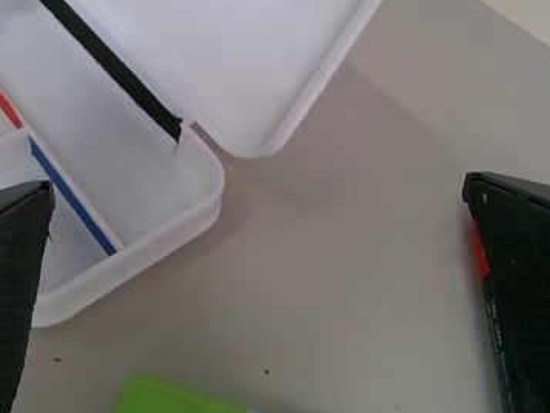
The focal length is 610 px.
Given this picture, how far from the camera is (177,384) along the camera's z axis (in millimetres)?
184

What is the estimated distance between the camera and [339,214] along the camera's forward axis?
0.23 m

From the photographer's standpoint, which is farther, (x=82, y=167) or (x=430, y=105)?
(x=430, y=105)

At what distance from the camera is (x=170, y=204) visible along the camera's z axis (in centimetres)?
21.7

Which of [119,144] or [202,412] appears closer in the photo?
[202,412]

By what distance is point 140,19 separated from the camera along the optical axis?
0.23m

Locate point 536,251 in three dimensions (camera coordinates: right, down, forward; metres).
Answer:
(0.035, 0.006, 0.086)

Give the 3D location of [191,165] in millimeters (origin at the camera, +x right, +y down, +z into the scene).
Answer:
(-31, -15, 222)

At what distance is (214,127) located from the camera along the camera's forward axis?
0.22m

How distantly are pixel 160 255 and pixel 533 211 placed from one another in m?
0.14

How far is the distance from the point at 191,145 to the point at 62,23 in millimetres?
88

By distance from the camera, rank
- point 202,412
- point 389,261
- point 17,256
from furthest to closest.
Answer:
1. point 389,261
2. point 202,412
3. point 17,256

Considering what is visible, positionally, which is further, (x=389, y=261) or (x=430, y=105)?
(x=430, y=105)

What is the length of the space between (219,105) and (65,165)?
0.06 meters

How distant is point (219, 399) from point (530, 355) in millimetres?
114

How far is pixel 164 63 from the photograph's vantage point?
0.741 feet

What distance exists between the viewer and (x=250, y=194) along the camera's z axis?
0.23m

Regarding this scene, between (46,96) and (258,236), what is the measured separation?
10.5cm

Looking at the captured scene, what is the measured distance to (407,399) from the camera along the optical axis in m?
0.19

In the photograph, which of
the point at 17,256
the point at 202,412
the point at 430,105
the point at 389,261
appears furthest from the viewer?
the point at 430,105

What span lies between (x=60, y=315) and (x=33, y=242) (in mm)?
102

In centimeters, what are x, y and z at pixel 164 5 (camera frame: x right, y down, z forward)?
(-4.2, -7.6, 22.0)

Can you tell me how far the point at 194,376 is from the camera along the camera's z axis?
7.34 inches
